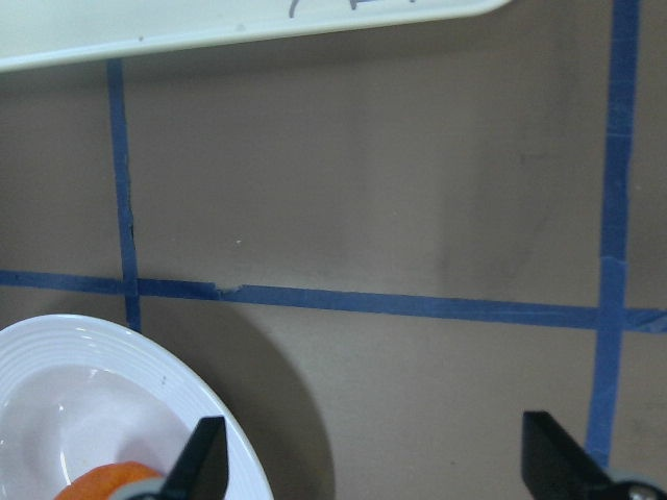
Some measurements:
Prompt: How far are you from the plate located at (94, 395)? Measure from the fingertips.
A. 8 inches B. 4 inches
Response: A.

